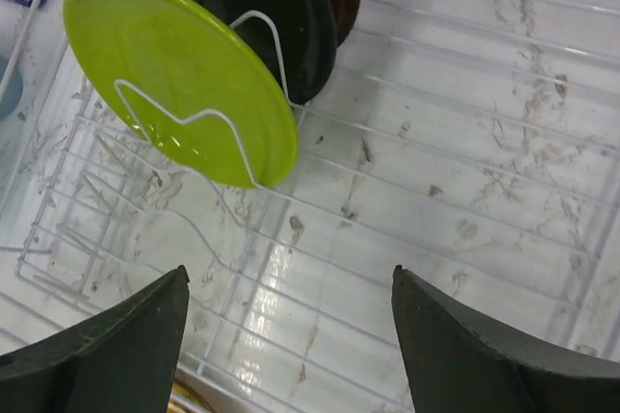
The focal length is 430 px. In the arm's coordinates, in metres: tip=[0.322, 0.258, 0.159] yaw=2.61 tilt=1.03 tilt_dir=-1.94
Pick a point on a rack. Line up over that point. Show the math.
Rack: pixel (473, 133)
Spot straight below the gripper: (347, 282)
Gap right in the picture: about 0.084 m
Gap up in the picture: about 0.094 m
Picture right, in the arm's axes = (cos(yaw), sin(yaw)) = (cos(2.61), sin(2.61)) = (-0.862, 0.507)
Picture up, in the arm's axes = (-sin(yaw), cos(yaw)) = (-0.507, -0.862)
Move = gap right * picture right + gap up * picture up = 0.084 * (-0.862, 0.507) + 0.094 * (-0.507, -0.862) = (-0.120, -0.038) m
Target = tip + move = (0.322, 0.258) + (-0.120, -0.038) = (0.202, 0.220) m
Length of the move = sqrt((-0.120)^2 + (-0.038)^2) = 0.126 m
Lined up before the move (within 0.02 m)? 0.126 >= 0.02, so no
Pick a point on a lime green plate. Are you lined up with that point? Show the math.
Lime green plate: pixel (135, 31)
Spot straight below the gripper: (347, 282)
Gap right in the picture: about -0.084 m
Gap up in the picture: about 0.121 m
Picture right, in the arm's axes = (cos(yaw), sin(yaw)) = (cos(2.61), sin(2.61)) = (-0.862, 0.507)
Picture up, in the arm's axes = (-sin(yaw), cos(yaw)) = (-0.507, -0.862)
Move = gap right * picture right + gap up * picture up = -0.084 * (-0.862, 0.507) + 0.121 * (-0.507, -0.862) = (0.011, -0.147) m
Target = tip + move = (0.322, 0.258) + (0.011, -0.147) = (0.333, 0.111) m
Length of the move = sqrt(0.011^2 + (-0.147)^2) = 0.147 m
Lined up (within 0.02 m)? 0.147 >= 0.02, so no
